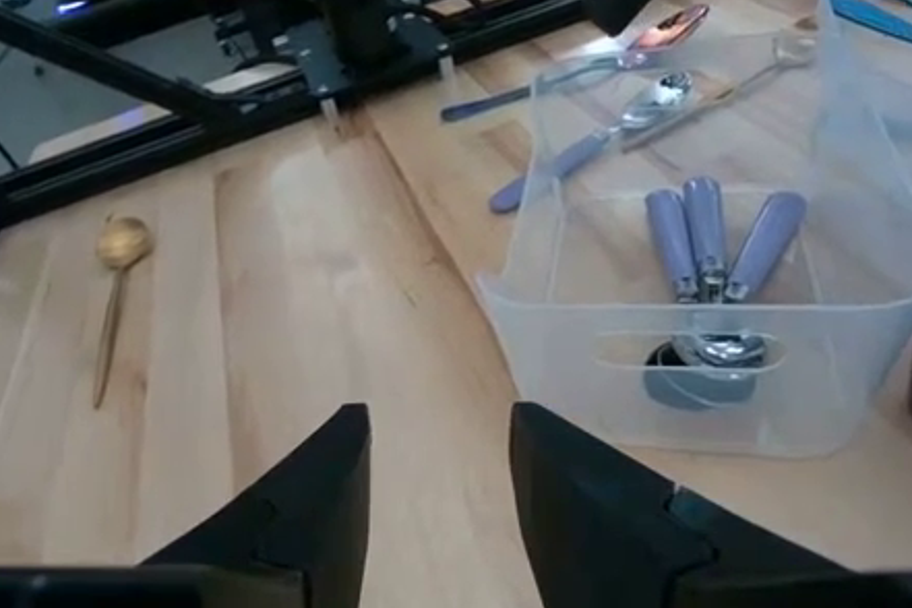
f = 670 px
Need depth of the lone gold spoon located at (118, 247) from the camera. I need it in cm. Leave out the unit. 47.0
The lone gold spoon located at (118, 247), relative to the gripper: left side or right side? left
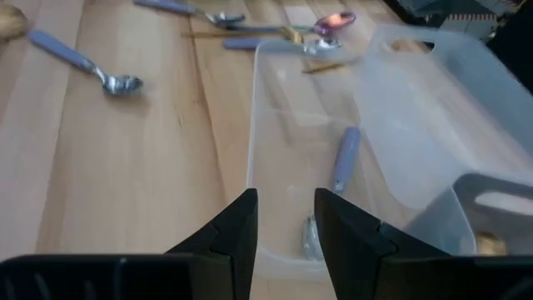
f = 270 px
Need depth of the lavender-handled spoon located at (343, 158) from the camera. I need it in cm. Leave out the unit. 27.7
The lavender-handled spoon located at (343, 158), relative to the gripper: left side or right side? right
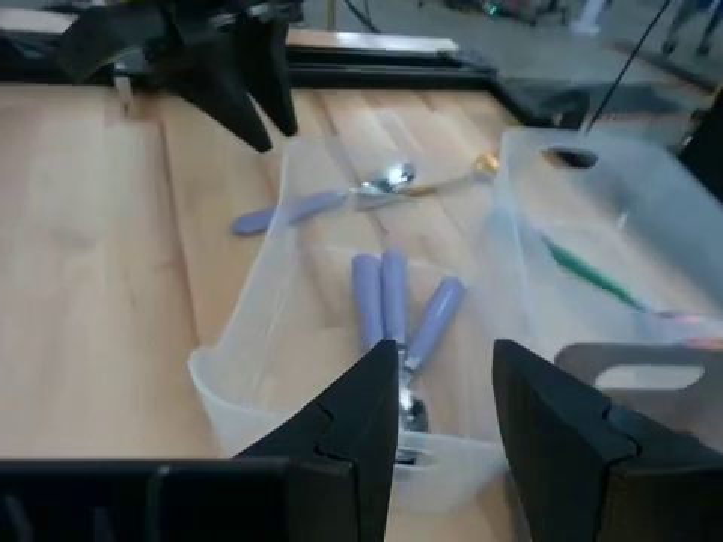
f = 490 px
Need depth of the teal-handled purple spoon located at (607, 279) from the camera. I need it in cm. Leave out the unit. 37.8
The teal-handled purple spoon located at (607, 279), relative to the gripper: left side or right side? right
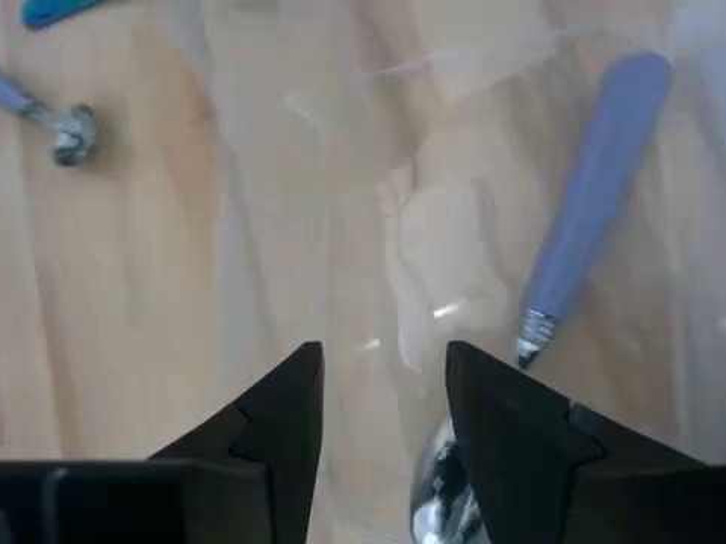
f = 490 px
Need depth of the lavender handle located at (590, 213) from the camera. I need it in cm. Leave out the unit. 14.9
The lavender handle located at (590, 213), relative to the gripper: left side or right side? right
